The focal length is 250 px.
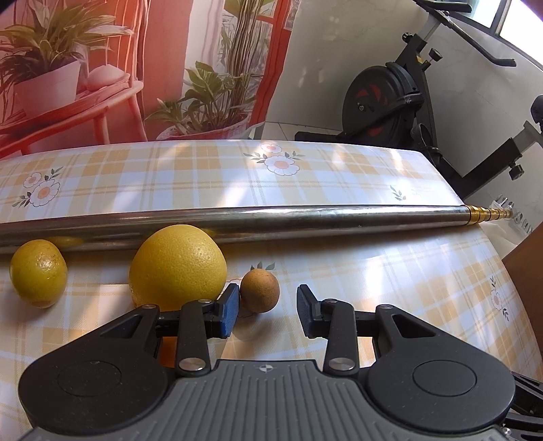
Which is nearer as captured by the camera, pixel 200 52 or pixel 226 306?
pixel 226 306

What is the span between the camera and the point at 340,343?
70 millimetres

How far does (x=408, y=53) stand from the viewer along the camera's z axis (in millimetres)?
711

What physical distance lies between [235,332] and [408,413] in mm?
133

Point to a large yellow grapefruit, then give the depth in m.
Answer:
[178,263], 0.126 m

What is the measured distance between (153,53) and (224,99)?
283 mm

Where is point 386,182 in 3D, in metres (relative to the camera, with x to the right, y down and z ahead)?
(0.160, -0.063, 0.307)

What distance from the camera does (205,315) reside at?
9.8cm

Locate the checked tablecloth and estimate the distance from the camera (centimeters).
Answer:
(407,288), 20.5 centimeters

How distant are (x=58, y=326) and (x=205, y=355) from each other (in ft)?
0.471

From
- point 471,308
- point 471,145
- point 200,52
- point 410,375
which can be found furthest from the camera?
point 471,145

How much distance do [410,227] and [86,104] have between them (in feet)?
1.904

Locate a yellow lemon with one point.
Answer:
(38, 272)

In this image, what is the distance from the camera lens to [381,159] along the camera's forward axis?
35.0cm

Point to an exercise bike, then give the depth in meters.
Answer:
(390, 98), 0.852 meters

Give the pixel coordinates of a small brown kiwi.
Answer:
[260,290]

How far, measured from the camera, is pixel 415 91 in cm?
73.9

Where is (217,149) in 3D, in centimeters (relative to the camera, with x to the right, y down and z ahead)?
(-5.7, -9.2, 27.7)

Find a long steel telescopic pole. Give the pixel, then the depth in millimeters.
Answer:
(271, 218), 187 millimeters

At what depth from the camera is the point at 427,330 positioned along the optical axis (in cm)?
6.9

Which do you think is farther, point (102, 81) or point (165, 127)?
point (165, 127)

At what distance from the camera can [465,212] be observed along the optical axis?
27.2 centimetres

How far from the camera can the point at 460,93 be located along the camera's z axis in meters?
0.750
